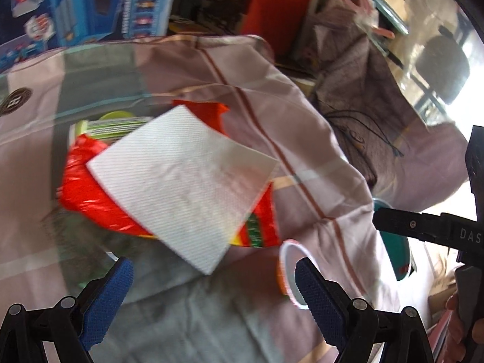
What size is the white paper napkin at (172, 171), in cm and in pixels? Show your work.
Actual span ≈ 13.2 cm
Opposite edges: (123, 139), (245, 220)
Apparent span = √((245 - 123)² + (220 - 139)²) = 146 px
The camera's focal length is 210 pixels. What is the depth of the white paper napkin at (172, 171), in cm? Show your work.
Depth = focal length · actual span / apparent span = 210 · 13.2 / 146 = 19.0 cm
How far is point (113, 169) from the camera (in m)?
0.159
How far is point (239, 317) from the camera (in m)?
0.172
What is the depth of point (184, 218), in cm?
17.1
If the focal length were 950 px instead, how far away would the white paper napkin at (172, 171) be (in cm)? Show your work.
Depth = focal length · actual span / apparent span = 950 · 13.2 / 146 = 85.9 cm
